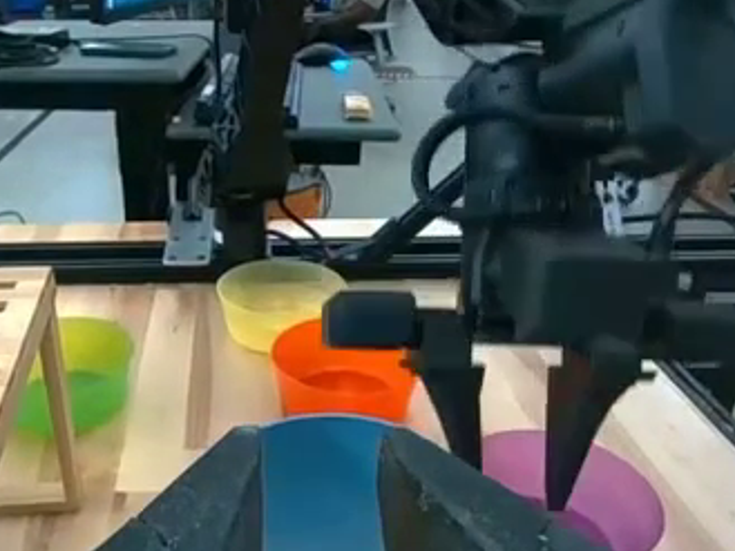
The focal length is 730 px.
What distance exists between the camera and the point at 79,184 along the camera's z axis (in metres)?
3.361

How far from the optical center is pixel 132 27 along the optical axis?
4.397 ft

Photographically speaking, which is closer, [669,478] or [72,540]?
[72,540]

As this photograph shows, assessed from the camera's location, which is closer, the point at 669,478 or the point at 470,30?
the point at 470,30

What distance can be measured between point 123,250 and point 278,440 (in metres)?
0.433

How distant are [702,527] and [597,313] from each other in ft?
0.885

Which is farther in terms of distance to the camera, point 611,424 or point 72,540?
point 611,424

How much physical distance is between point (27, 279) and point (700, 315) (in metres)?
0.328

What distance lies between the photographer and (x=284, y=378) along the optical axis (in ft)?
1.757

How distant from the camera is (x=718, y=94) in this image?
0.281 metres

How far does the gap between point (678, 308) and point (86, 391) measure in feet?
1.272

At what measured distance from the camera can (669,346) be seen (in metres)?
0.339

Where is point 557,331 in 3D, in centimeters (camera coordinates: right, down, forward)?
(7.2, 2.2, 29.5)

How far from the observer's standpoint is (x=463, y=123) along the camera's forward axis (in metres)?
0.367

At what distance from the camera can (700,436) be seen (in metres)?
0.575

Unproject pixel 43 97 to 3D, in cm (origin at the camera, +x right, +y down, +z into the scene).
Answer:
(-49.1, -27.2, 105.5)

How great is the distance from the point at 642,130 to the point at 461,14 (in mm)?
106

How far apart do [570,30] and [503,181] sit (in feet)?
0.217

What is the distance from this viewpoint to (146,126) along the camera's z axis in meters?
1.093

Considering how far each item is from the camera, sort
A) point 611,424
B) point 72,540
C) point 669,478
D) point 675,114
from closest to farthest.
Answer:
point 675,114 < point 72,540 < point 669,478 < point 611,424

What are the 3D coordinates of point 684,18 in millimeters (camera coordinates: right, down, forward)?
(109, -89, 279)

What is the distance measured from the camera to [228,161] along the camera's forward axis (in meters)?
0.684

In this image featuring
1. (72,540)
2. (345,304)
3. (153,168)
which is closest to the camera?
(345,304)
